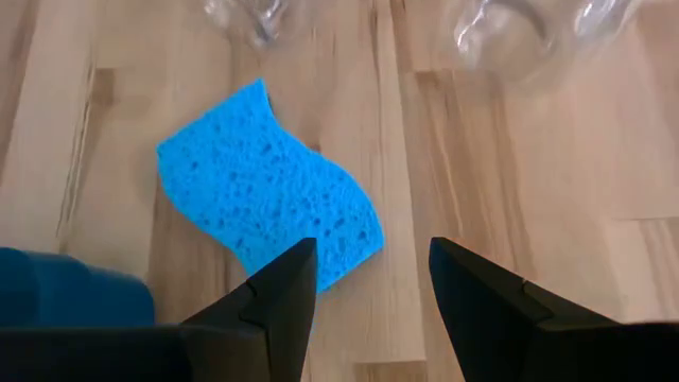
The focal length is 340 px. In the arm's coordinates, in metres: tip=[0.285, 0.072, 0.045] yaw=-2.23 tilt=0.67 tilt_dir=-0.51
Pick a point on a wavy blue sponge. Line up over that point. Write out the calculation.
Wavy blue sponge: pixel (267, 198)
Where the gripper would land: (382, 264)
Offset right in the image: about -0.052 m
Offset up in the image: about 0.029 m
Image right, in the arm's axes = (cos(yaw), sin(yaw)) = (cos(-2.23), sin(-2.23)) = (-0.612, -0.790)
Image up, in the arm's axes = (-sin(yaw), cos(yaw)) = (0.790, -0.612)
Move = offset right * image right + offset up * image up = -0.052 * (-0.612, -0.790) + 0.029 * (0.790, -0.612) = (0.055, 0.023) m
Target = tip + move = (0.285, 0.072) + (0.055, 0.023) = (0.340, 0.095) m
Distance to move = sqrt(0.055^2 + 0.023^2) = 0.060 m
Lined up to begin with (within 0.02 m)? 0.060 >= 0.02, so no
